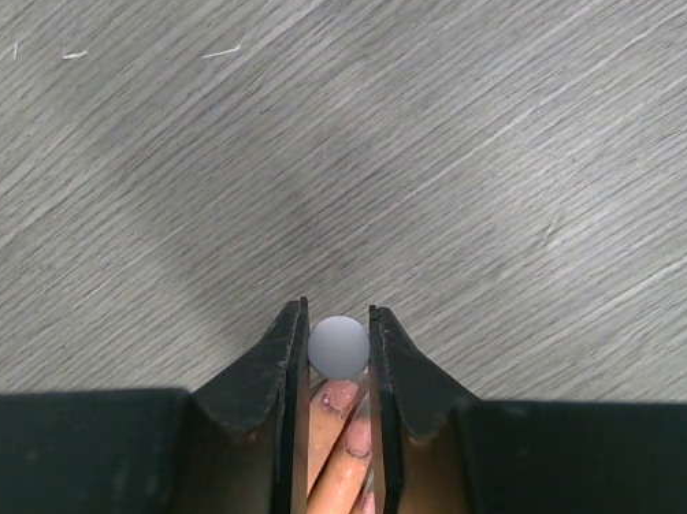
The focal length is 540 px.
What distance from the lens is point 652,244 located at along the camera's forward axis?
0.558 feet

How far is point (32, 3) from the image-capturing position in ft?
0.552

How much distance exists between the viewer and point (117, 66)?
170mm

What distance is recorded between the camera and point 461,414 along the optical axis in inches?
1.36

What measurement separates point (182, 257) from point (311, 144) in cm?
5.8

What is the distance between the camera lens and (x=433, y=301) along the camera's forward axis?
0.585 feet

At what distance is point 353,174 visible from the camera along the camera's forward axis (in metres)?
0.172

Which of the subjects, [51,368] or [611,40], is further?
[51,368]

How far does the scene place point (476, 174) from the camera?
0.169 meters

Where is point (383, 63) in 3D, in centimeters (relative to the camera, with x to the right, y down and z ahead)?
(1.2, -6.0, 16.5)

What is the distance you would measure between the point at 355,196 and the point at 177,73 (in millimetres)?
68

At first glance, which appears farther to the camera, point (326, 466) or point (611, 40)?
point (326, 466)

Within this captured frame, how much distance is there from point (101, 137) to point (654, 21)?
0.176 m

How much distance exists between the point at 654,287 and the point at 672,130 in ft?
0.165

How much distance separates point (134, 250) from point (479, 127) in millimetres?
120

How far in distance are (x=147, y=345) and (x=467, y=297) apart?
112 millimetres

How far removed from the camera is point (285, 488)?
0.073 metres

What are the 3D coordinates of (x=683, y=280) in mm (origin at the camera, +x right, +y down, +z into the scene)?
(111, 8, 172)

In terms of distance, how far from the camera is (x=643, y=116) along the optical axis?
0.533 ft

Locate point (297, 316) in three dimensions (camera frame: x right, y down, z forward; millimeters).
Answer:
(-11, 15, 133)
